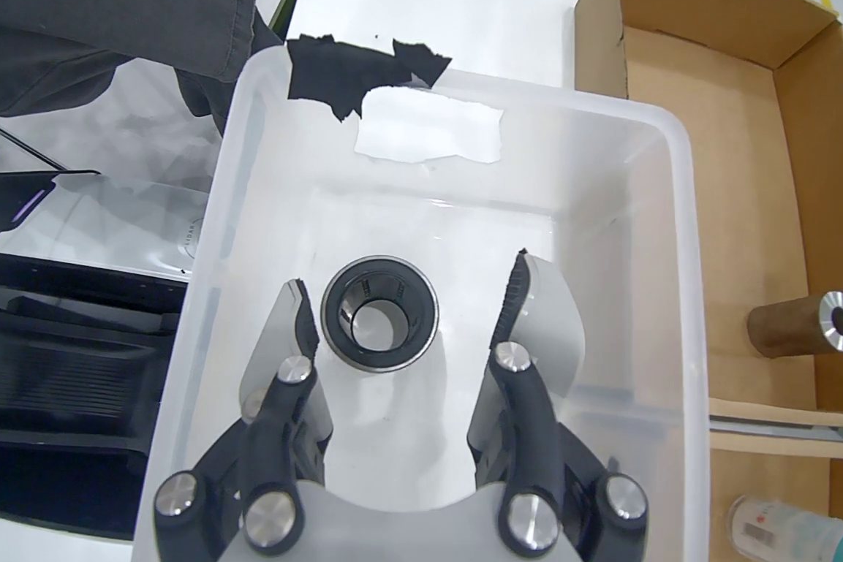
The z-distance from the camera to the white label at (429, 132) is 0.180 metres.
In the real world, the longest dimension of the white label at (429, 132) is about 0.071 metres.
